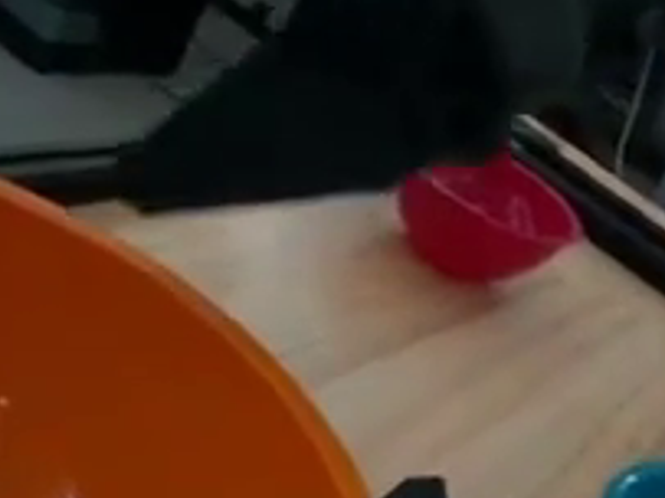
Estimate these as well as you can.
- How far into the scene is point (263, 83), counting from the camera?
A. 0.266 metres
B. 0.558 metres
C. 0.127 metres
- A. 0.266 metres
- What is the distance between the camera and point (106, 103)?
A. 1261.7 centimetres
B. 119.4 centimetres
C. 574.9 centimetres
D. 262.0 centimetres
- D. 262.0 centimetres
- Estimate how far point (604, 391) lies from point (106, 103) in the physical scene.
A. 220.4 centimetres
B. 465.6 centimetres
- A. 220.4 centimetres
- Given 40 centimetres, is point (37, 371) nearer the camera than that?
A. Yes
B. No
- A. Yes
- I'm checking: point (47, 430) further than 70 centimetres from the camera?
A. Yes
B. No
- B. No
